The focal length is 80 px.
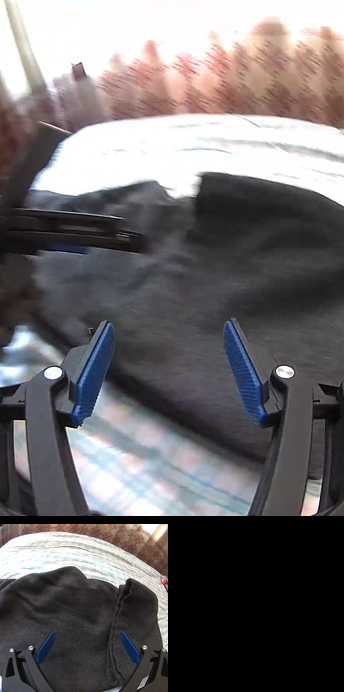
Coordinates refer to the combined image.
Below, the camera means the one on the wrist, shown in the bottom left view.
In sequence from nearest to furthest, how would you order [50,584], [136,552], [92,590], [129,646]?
[129,646], [50,584], [92,590], [136,552]

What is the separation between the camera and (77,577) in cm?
15.7

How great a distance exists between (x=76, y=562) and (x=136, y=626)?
25.9 centimetres

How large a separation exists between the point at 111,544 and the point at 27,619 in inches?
21.53

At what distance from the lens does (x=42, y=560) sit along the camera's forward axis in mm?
200

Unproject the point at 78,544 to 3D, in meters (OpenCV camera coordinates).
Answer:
(-0.027, -0.283, 0.276)

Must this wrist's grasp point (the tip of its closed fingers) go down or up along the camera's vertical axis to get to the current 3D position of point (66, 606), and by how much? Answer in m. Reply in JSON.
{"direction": "up", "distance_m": 0.039}

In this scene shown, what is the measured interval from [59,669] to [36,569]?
9.59 inches

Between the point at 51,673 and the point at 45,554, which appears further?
the point at 45,554

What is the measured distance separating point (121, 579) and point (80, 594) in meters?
0.188

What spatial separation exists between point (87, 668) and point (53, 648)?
68 mm

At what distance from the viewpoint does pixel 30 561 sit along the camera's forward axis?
0.185m

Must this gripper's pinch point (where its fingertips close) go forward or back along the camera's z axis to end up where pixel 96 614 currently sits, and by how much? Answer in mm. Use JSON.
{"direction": "forward", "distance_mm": 24}

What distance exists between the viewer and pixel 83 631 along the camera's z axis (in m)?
0.136

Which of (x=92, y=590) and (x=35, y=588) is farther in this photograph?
(x=92, y=590)

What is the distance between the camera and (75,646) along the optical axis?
0.401 ft

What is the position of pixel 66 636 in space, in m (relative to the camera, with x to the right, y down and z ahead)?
(-0.030, 0.047, 0.124)

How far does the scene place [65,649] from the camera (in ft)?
0.378

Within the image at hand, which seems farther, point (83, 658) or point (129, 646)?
point (83, 658)

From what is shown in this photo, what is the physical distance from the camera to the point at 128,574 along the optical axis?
28.6 cm

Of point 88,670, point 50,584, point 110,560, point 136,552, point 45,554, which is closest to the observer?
point 88,670

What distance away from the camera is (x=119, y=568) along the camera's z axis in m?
0.283

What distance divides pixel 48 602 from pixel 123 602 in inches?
6.03

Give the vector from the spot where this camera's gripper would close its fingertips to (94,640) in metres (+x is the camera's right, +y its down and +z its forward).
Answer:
(0.014, 0.022, 0.006)

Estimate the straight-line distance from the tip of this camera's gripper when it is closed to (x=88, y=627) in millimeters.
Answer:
12

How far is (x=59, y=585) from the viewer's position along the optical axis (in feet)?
0.471

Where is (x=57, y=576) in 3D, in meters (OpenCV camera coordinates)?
(-0.052, -0.063, 0.145)
